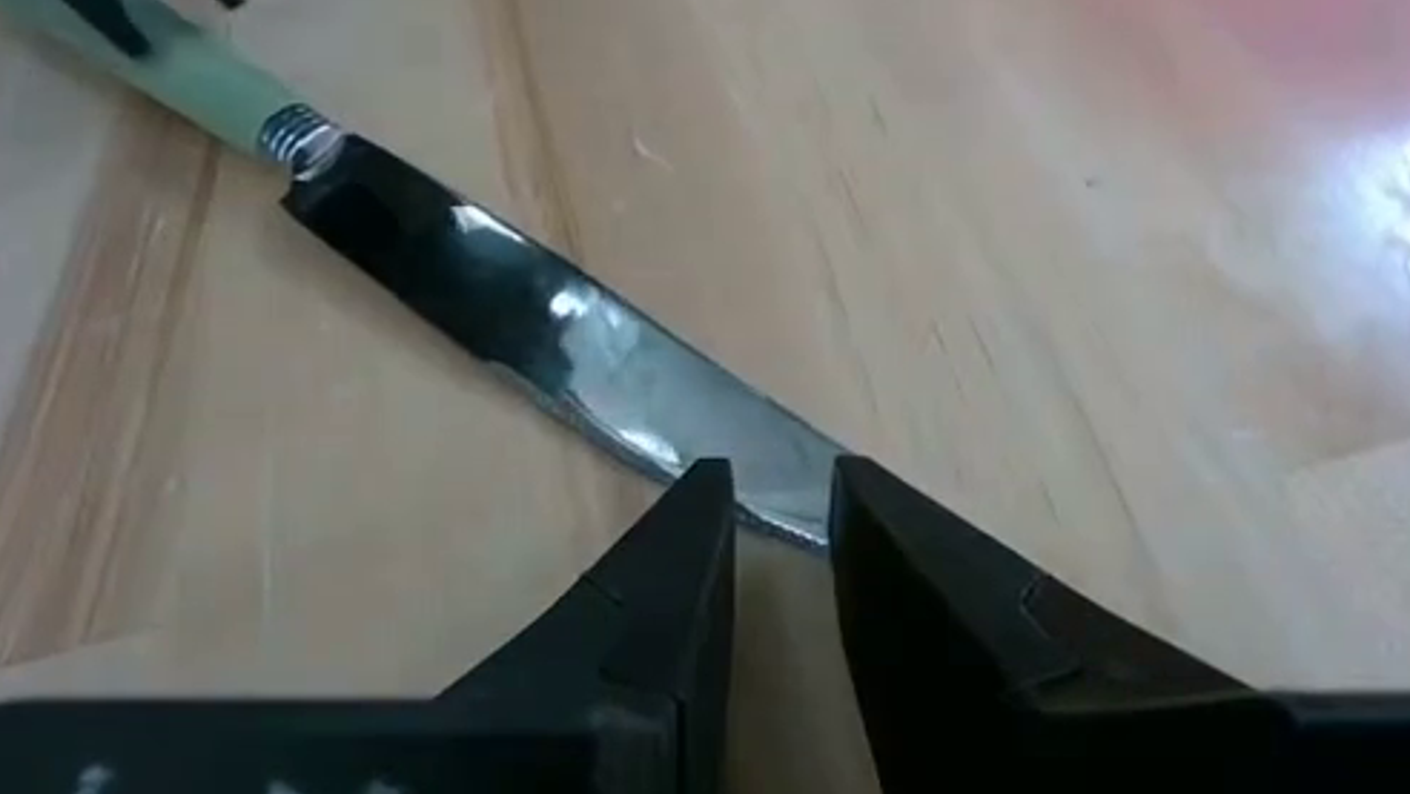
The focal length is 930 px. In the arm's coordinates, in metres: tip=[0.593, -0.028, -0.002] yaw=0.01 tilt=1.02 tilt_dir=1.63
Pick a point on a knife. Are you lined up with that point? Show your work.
Knife: pixel (563, 311)
Where the gripper would land if lowered vertically: (798, 538)
Gap right in the image: about -0.032 m
Gap up in the image: about 0.034 m
Image right, in the arm's axes = (cos(yaw), sin(yaw)) = (cos(0.01), sin(0.01)) = (1.000, 0.010)
Image up, in the arm's axes = (-sin(yaw), cos(yaw)) = (-0.010, 1.000)
Move = gap right * image right + gap up * image up = -0.032 * (1.000, 0.010) + 0.034 * (-0.010, 1.000) = (-0.032, 0.034) m
Goal = tip + move = (0.593, -0.028) + (-0.032, 0.034) = (0.561, 0.006) m
Distance to move = sqrt((-0.032)^2 + 0.034^2) = 0.047 m
Lined up (within 0.02 m)? 0.047 >= 0.02, so no
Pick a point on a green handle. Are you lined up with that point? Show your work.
Green handle: pixel (193, 73)
Where the gripper would land if lowered vertically: (798, 538)
Gap right in the image: about -0.096 m
Gap up in the image: about 0.080 m
Image right, in the arm's axes = (cos(yaw), sin(yaw)) = (cos(0.01), sin(0.01)) = (1.000, 0.010)
Image up, in the arm's axes = (-sin(yaw), cos(yaw)) = (-0.010, 1.000)
Move = gap right * image right + gap up * image up = -0.096 * (1.000, 0.010) + 0.080 * (-0.010, 1.000) = (-0.097, 0.079) m
Goal = tip + move = (0.593, -0.028) + (-0.097, 0.079) = (0.496, 0.051) m
Distance to move = sqrt((-0.097)^2 + 0.079^2) = 0.125 m
Lined up (within 0.02 m)? 0.125 >= 0.02, so no
